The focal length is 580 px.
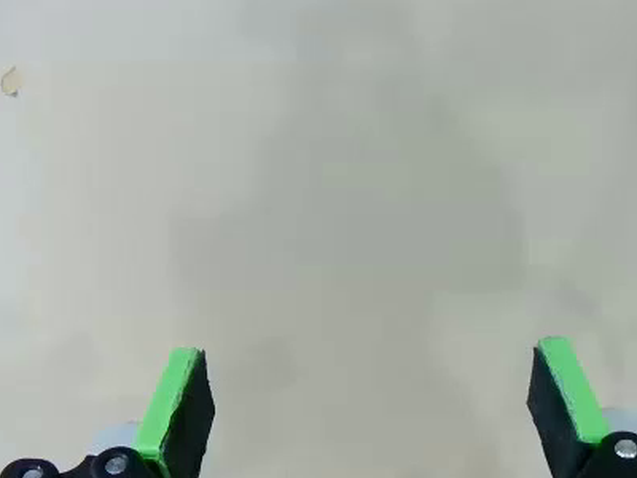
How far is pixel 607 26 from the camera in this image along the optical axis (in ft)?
0.78

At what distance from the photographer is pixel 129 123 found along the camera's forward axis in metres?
0.28

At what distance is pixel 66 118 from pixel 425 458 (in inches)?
9.89

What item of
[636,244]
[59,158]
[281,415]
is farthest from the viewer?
[59,158]

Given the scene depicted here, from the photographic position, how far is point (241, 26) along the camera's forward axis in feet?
0.90

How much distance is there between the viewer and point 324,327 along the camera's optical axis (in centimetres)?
25.8

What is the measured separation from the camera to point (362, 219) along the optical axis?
257mm

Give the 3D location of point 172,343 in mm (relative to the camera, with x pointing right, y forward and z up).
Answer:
(-71, 272, -51)

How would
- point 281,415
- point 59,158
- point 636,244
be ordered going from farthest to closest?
point 59,158
point 281,415
point 636,244

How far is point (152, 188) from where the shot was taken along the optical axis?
278 mm

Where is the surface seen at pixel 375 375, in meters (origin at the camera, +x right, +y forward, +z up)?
(0.025, 0.253, -0.061)

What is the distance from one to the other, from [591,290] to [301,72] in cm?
16.8

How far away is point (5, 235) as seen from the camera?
0.30 metres

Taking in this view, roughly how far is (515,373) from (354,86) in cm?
15.0

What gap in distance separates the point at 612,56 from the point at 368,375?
18.7 centimetres

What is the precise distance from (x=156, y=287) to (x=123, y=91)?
4.05 inches

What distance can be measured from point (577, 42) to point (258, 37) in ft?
0.51

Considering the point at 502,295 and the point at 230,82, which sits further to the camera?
the point at 230,82

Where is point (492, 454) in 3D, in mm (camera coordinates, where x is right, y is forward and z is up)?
(77, 241, -99)

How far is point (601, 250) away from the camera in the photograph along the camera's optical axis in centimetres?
23.6

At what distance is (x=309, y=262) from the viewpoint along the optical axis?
0.26 metres

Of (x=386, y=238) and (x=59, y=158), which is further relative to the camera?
(x=59, y=158)

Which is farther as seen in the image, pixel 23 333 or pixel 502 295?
pixel 23 333
